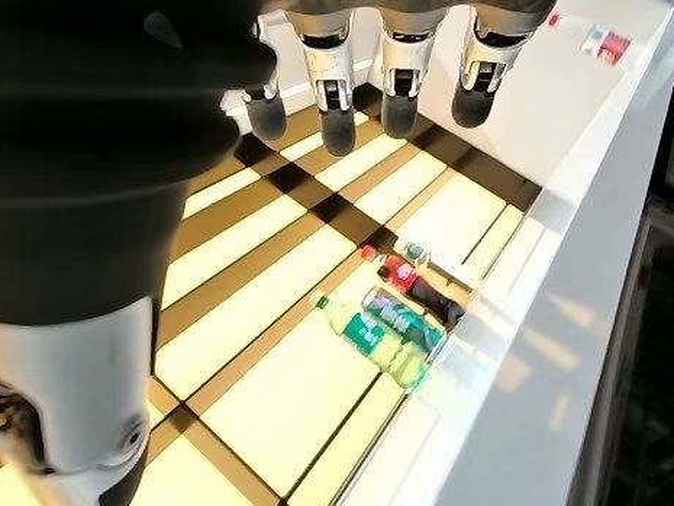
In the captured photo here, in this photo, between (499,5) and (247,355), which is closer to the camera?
(499,5)

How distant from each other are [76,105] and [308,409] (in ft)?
2.372

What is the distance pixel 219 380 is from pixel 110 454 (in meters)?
0.675

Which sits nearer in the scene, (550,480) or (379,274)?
(550,480)

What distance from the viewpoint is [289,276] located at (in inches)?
35.61

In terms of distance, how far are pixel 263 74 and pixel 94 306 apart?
48mm

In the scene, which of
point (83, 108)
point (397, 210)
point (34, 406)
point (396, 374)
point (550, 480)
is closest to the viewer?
point (83, 108)

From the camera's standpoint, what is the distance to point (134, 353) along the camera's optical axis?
89 mm

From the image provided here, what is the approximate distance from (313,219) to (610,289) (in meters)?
0.838

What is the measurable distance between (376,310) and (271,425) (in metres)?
0.257

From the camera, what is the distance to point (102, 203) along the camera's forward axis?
0.067 m

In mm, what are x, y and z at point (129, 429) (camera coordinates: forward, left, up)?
(97, 44, -37)

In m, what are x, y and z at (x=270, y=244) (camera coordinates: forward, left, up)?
(0.957, 0.139, 0.018)

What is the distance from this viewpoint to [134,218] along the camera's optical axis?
7.2 cm

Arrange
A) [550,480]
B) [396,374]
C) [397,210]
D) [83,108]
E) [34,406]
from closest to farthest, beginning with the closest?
[83,108]
[34,406]
[550,480]
[396,374]
[397,210]

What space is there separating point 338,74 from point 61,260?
0.418 feet

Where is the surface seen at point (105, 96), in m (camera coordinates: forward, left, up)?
(0.061, 0.030, 0.021)

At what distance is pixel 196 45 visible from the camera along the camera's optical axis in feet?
0.218

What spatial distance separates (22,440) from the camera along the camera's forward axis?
0.088 meters

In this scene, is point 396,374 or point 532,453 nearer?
point 532,453

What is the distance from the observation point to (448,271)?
91.1 centimetres

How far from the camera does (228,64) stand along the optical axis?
0.071 meters

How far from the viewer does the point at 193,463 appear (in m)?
0.654
